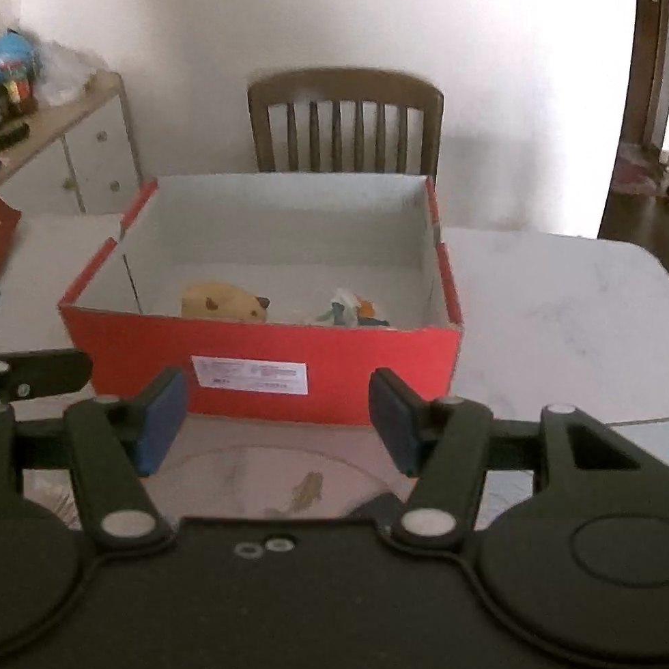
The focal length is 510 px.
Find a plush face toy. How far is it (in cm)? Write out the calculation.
Pixel: (206, 299)
Edges: (181, 298), (268, 304)
Apparent size = √((268 − 181)² + (304 − 298)²) = 87 px
Actual size ≈ 7.7 cm
Distance from the camera = focal length × actual size / apparent size = 510 × 7.7 / 87 = 45.1 cm
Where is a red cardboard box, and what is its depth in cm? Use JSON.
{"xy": [293, 240], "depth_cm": 52.4}
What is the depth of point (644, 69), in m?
2.219
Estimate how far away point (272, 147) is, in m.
1.220
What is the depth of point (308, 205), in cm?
49.9
